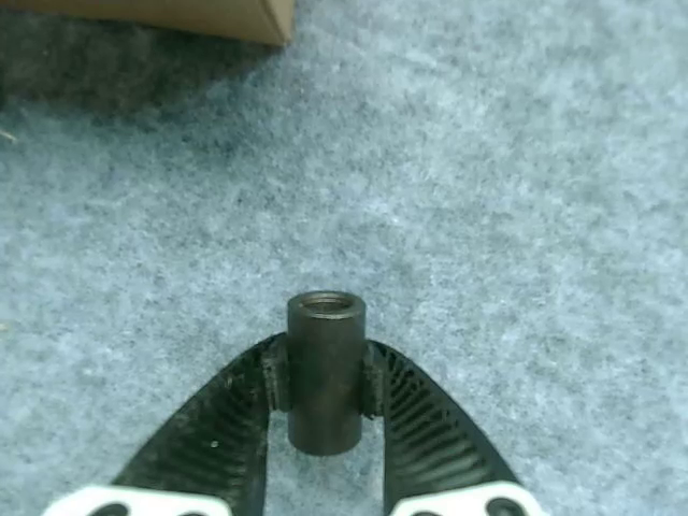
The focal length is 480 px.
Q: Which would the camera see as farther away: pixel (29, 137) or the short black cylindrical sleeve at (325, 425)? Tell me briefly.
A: Pixel (29, 137) sits farther back.
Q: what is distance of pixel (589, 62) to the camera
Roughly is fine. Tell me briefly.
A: It's about 13 cm away.
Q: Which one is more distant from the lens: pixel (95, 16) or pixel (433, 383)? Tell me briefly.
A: Probably pixel (95, 16).
